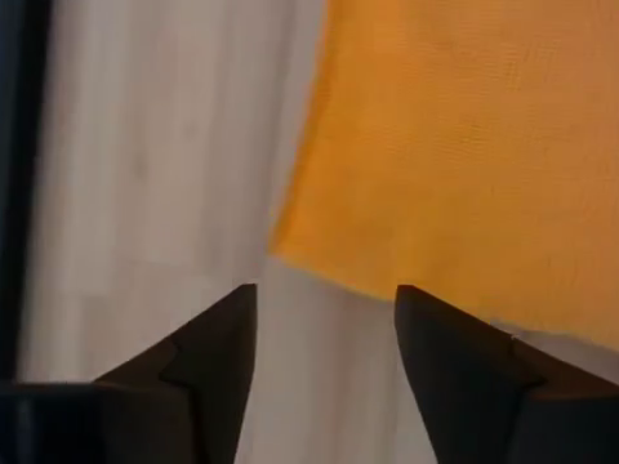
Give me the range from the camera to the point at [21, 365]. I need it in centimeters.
20.0 centimeters, roughly.
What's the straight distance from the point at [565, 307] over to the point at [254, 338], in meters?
Estimated: 0.091 meters.
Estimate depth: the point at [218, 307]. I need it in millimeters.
89 millimeters from the camera.
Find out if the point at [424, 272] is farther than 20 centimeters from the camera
no
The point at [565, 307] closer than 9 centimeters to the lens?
no
